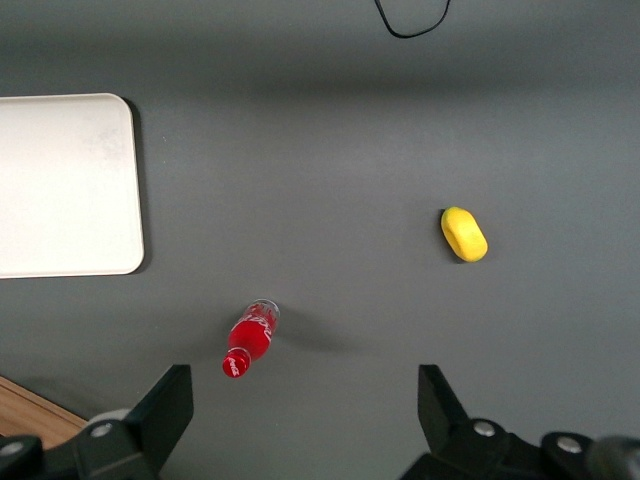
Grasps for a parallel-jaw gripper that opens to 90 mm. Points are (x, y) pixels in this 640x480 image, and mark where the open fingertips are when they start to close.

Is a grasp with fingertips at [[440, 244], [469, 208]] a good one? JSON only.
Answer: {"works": true}

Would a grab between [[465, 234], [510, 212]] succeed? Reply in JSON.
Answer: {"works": false, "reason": "finger_hits_object"}

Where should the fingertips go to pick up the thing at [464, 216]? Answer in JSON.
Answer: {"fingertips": [[441, 244], [479, 224]]}

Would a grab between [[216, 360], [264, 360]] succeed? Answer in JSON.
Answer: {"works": true}

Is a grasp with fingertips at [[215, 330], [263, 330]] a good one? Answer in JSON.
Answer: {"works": false, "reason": "misses"}

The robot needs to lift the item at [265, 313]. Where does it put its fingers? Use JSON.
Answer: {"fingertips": [[221, 329], [266, 373]]}

